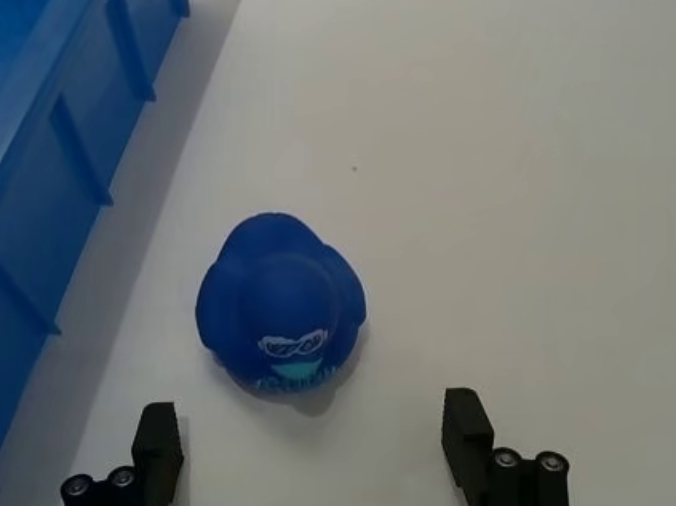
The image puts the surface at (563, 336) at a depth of 20 centimetres.
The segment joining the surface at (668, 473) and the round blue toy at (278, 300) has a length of 12 centimetres.
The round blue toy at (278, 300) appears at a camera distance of 15 centimetres.
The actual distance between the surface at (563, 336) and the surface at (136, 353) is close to 13 centimetres.
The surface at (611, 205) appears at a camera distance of 23 centimetres.
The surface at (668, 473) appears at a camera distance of 18 centimetres.
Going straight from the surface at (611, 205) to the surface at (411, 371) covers 10 centimetres.
